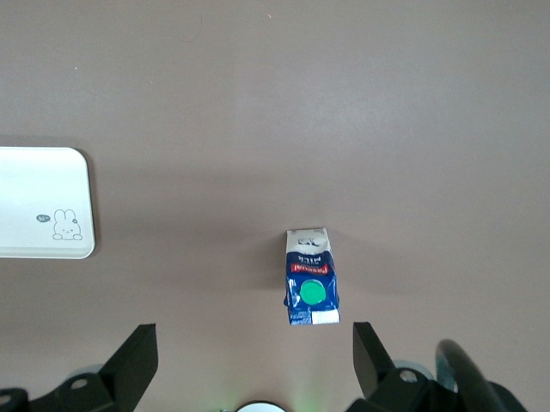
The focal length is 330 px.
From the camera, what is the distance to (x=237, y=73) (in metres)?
0.586

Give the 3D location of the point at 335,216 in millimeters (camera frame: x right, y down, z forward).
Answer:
(112, 18, 636)

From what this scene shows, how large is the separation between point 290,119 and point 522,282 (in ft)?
1.834

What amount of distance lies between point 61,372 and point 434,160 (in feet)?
2.934

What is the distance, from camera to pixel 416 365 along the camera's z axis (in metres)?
0.699

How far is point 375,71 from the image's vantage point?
579mm

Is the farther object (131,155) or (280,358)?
(280,358)

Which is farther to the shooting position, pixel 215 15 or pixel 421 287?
pixel 421 287

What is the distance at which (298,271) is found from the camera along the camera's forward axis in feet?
1.572

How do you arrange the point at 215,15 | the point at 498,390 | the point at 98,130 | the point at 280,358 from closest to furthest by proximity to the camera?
the point at 498,390
the point at 215,15
the point at 98,130
the point at 280,358

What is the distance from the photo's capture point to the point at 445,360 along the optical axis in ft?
0.463

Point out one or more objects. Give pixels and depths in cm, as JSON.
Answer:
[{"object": "milk", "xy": [311, 278], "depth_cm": 46.1}, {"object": "tray", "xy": [43, 202], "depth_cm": 63.4}]

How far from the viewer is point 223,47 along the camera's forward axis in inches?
22.73

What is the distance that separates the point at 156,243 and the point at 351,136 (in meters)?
0.426

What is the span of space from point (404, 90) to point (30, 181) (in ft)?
2.341

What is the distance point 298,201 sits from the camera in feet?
2.072

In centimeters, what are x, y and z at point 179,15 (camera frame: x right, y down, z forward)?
(-16.9, -33.2, 56.9)

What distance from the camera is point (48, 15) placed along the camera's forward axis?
1.884ft
